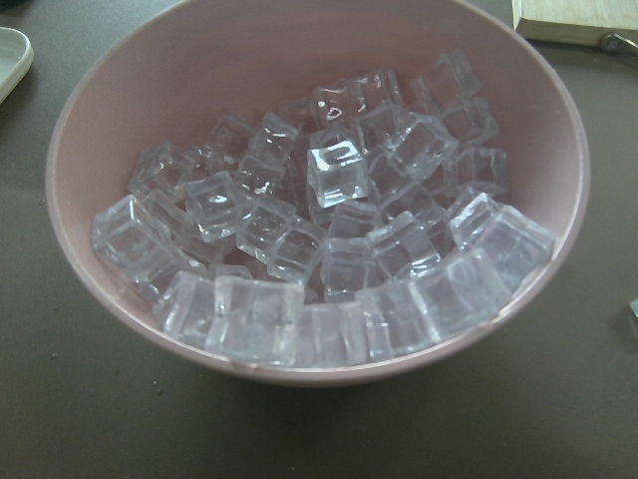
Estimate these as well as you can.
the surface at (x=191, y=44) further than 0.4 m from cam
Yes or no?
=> No.
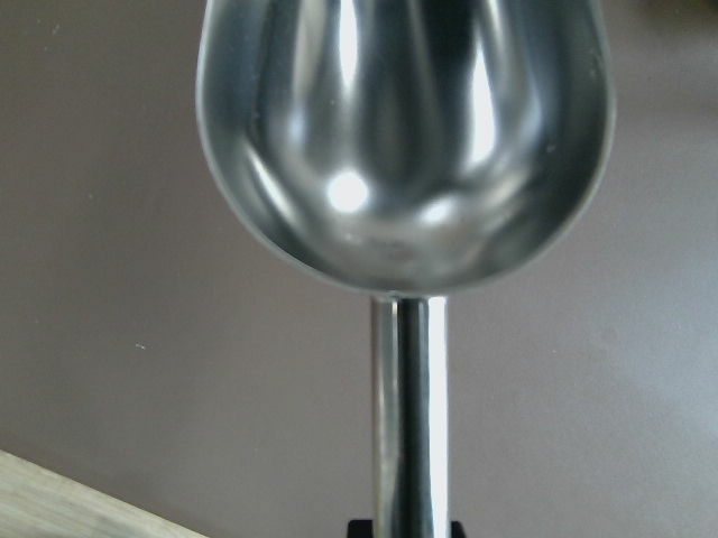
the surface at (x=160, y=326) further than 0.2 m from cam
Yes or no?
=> Yes.
